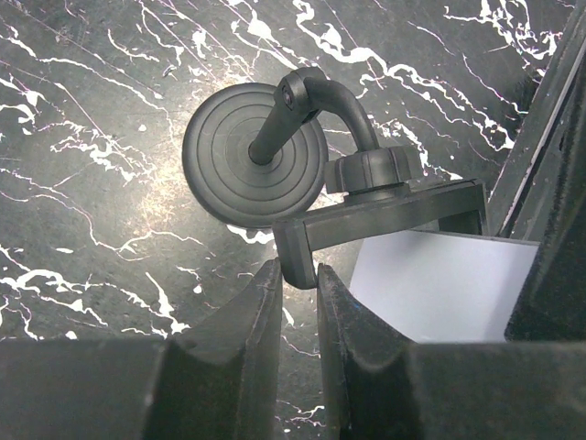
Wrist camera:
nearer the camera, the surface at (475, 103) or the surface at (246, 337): The surface at (246, 337).
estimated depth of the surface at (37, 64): 11 inches.
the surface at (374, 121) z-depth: 13 inches.
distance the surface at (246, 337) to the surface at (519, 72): 16 inches.
